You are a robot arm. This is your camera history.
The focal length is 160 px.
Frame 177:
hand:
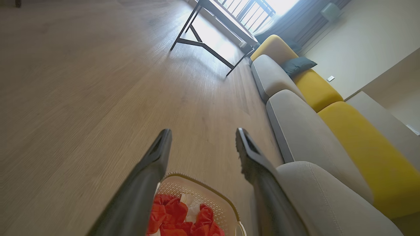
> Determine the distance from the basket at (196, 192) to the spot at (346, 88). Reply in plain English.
Approximately 2.42 metres.
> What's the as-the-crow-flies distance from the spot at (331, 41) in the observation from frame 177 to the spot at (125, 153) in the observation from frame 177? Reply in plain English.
About 3.44 metres apart.
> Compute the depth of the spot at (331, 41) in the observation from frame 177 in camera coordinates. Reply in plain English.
That's 2.65 metres.
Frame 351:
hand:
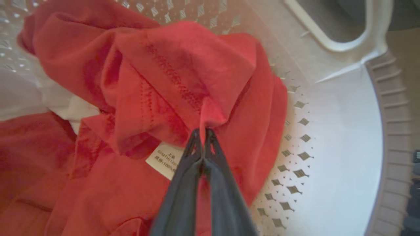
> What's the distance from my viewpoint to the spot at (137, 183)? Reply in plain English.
I'd say 0.13 metres.
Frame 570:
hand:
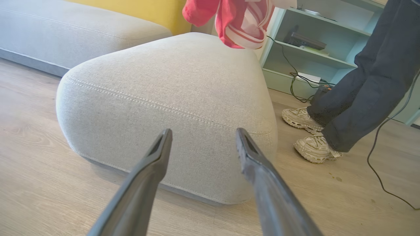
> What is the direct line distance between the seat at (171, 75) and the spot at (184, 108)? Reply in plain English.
I'd say 0.11 metres.
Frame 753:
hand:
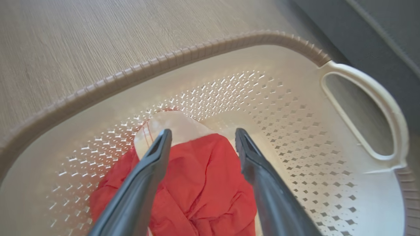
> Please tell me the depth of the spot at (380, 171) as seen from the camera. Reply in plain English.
I'd say 0.14 metres.
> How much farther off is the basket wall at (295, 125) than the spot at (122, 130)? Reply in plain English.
Estimated 0.04 metres.
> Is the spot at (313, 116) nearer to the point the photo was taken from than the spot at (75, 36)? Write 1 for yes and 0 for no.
1
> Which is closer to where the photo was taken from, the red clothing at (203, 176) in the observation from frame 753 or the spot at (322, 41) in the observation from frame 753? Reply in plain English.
The red clothing at (203, 176) in the observation from frame 753 is in front.
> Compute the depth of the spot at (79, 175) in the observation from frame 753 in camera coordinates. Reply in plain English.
Roughly 0.15 metres.
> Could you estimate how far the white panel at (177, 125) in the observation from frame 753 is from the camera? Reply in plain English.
Roughly 0.20 metres from the viewpoint.
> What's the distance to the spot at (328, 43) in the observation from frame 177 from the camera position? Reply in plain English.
The spot at (328, 43) in the observation from frame 177 sits about 2.67 metres away.
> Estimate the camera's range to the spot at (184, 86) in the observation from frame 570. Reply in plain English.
Approximately 0.38 metres.
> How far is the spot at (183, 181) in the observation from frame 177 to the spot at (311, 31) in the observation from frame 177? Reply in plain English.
I get 3.75 metres.
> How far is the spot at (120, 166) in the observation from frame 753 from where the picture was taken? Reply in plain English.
Depth: 0.18 metres.
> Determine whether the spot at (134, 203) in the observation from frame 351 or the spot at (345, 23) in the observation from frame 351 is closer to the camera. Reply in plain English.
The spot at (134, 203) in the observation from frame 351 is the nearer one.
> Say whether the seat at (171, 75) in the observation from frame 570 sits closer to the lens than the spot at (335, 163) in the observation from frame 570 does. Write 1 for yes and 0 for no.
1
